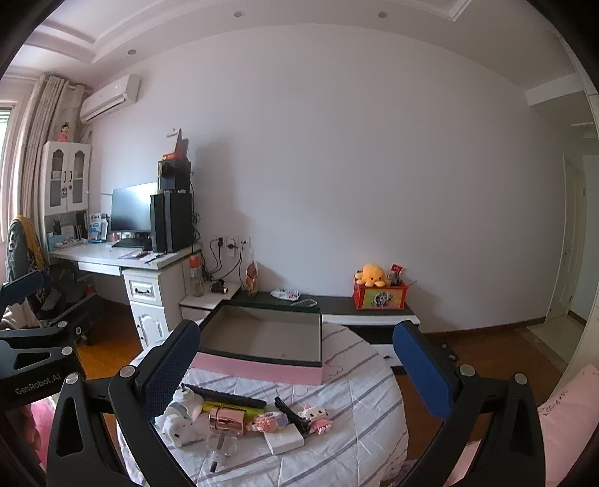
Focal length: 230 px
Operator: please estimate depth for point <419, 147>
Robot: 130.7 cm
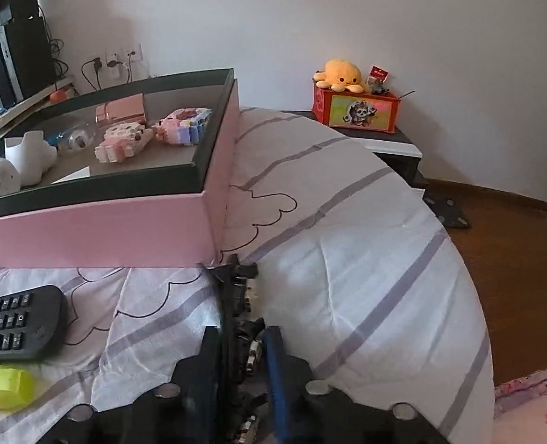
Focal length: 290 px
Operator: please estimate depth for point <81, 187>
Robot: 11.1 cm
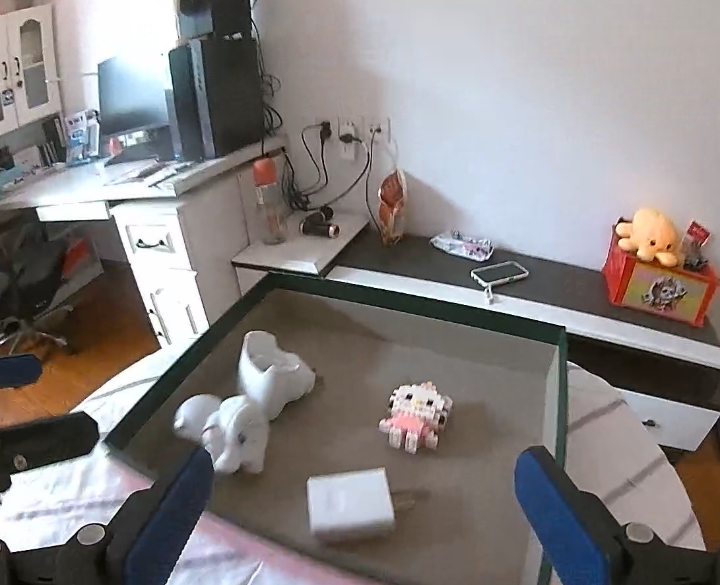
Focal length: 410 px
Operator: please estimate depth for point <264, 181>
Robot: 110.9 cm
